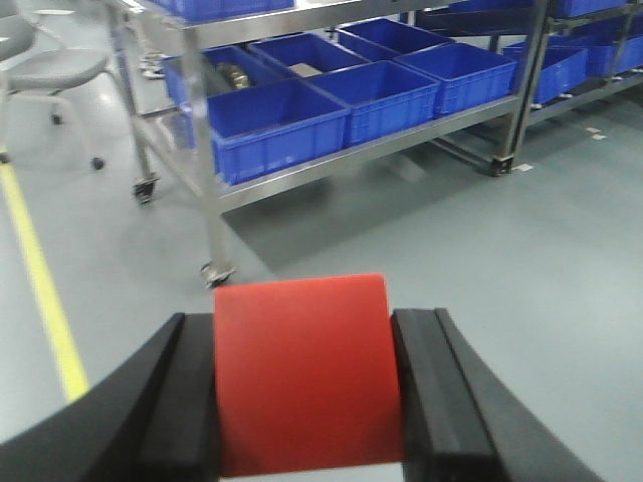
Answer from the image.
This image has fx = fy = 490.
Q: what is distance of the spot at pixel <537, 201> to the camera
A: roughly 2.112 m
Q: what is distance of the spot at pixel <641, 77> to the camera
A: roughly 2.646 m
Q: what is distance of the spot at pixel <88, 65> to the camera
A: roughly 2.338 m
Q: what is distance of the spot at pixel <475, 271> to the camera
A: roughly 1.737 m
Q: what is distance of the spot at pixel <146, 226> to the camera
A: roughly 1.979 m
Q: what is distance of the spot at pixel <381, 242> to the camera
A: roughly 1.886 m
